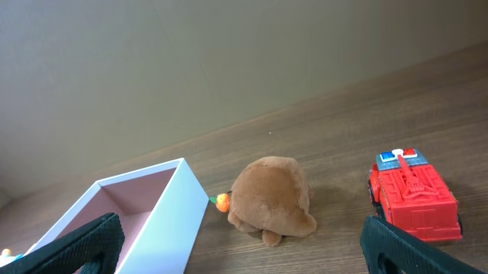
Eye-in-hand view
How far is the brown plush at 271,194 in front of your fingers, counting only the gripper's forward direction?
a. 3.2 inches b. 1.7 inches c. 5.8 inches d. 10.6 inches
c.
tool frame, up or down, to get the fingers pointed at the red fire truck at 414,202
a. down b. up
a.
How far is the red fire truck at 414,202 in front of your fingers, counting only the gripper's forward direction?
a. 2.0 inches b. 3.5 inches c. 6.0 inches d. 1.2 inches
b.
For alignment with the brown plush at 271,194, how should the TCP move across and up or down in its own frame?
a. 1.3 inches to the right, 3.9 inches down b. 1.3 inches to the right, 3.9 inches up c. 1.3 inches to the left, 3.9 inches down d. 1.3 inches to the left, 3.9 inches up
a.
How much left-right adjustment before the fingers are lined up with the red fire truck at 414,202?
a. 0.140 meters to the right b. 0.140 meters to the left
a.
